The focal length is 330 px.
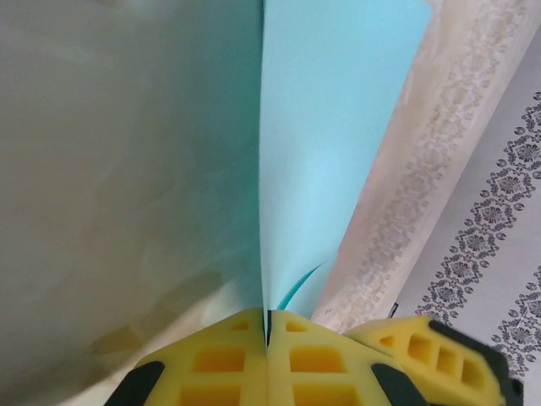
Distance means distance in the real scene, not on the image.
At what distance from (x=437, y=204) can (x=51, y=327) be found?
19.52 inches

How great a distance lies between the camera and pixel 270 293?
0.110 meters

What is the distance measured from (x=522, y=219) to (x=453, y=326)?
0.238 meters

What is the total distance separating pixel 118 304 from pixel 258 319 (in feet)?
0.109

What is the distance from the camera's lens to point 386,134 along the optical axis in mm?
161

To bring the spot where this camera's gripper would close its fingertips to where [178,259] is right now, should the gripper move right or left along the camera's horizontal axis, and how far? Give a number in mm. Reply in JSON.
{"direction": "left", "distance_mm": 22}

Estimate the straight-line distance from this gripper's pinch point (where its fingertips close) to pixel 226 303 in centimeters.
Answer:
2.1

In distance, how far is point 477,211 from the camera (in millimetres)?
604

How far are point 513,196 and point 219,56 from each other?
673mm

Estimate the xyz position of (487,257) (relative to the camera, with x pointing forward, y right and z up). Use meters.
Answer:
(0.602, 0.407, -0.094)

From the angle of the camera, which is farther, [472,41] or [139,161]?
[472,41]

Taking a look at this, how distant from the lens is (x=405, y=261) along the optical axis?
46.7 cm

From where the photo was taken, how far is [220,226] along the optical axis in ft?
0.291

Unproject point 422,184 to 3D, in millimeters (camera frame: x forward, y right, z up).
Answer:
(298, 142, 19)

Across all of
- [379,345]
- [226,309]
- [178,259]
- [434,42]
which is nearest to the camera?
[178,259]

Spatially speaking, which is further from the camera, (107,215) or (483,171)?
(483,171)

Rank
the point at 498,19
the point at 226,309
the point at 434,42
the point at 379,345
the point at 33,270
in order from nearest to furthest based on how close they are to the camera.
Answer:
the point at 33,270, the point at 226,309, the point at 379,345, the point at 434,42, the point at 498,19

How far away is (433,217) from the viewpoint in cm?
49.7

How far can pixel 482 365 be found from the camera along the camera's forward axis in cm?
13.9

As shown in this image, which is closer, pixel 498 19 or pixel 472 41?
pixel 472 41

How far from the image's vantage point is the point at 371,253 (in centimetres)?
25.8

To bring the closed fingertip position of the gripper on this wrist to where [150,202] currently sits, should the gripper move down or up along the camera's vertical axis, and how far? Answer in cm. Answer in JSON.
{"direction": "up", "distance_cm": 3.5}

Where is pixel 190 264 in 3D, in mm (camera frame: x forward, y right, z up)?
(86, -19, -15)

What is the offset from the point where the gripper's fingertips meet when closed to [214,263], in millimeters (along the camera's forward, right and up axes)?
(0, -15, 18)

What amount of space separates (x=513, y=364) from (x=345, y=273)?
596mm

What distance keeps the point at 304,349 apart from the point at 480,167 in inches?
25.86

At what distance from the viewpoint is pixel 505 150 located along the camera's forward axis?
1.881ft
